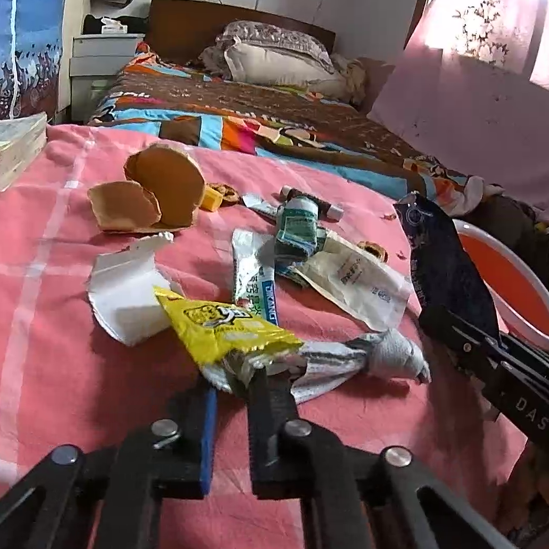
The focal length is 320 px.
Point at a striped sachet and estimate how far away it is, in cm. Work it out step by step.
Location: (255, 282)
Endpoints: (233, 278), (274, 276)
Apparent size = √((274 − 233)² + (278 − 276)²) = 41 px
Physical size ≈ 2.1 cm
Depth = focal length × physical size ÷ apparent size = 320 × 2.1 ÷ 41 = 16.4 cm
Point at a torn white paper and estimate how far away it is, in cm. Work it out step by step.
Location: (126, 293)
Endpoints: (91, 307), (171, 280)
Apparent size = √((171 − 91)² + (307 − 280)²) = 84 px
Physical size ≈ 4.0 cm
Depth = focal length × physical size ÷ apparent size = 320 × 4.0 ÷ 84 = 15.2 cm
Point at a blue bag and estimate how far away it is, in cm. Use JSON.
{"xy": [441, 267], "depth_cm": 16.0}
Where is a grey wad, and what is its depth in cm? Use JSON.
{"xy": [389, 353], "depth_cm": 12.5}
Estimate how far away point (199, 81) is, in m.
1.38
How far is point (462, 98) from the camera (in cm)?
102.9
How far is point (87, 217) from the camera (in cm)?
18.6
